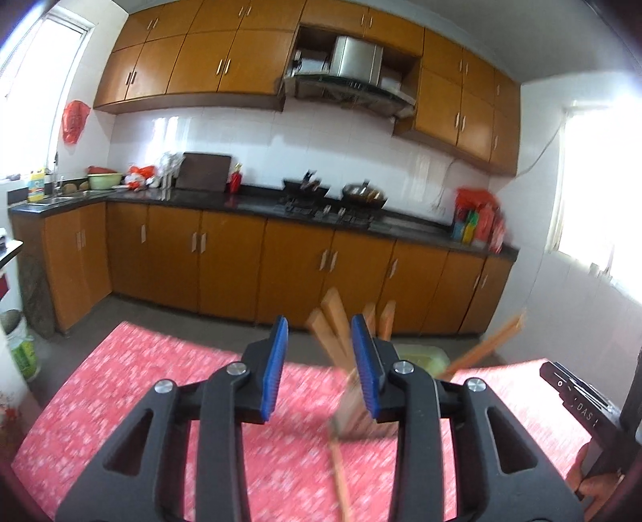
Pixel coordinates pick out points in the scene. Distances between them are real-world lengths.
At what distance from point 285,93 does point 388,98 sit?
29.24 inches

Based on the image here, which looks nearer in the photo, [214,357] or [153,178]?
[214,357]

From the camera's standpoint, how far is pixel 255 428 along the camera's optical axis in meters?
0.295

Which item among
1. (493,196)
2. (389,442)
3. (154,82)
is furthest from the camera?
(493,196)

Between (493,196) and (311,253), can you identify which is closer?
(311,253)

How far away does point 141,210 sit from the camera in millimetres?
1210

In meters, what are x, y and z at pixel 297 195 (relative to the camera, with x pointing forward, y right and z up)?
(1.517, -0.144, 0.420)

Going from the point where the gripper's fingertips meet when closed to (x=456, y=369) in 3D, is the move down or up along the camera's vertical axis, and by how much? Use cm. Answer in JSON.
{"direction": "down", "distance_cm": 9.6}

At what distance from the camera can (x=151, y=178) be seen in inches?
61.83

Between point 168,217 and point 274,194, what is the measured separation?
2.714 ft

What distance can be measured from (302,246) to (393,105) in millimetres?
1148

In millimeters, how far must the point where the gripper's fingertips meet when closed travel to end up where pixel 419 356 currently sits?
252

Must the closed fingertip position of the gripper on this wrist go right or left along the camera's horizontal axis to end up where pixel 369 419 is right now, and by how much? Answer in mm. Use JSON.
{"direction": "right", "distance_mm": 66}

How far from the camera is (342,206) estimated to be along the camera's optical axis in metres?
1.650

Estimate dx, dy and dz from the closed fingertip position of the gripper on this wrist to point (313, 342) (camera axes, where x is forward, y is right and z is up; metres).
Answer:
(1.401, -0.039, -0.482)

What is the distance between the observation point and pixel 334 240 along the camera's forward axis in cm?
140.6

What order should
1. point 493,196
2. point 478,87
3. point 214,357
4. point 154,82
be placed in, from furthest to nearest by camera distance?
point 493,196 > point 478,87 > point 154,82 > point 214,357

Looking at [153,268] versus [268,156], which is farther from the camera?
[268,156]

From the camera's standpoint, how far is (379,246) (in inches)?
56.82

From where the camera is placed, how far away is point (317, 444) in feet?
0.949

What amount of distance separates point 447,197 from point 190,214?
204.7cm

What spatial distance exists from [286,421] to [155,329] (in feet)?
4.436

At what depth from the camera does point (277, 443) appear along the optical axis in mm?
277

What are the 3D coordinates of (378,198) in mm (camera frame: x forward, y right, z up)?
(1543, 379, 418)

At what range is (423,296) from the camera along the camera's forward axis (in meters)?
1.596

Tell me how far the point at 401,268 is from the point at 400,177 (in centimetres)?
84.4

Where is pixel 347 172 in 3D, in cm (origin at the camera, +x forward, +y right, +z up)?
(184.0, 21.3, 70.0)
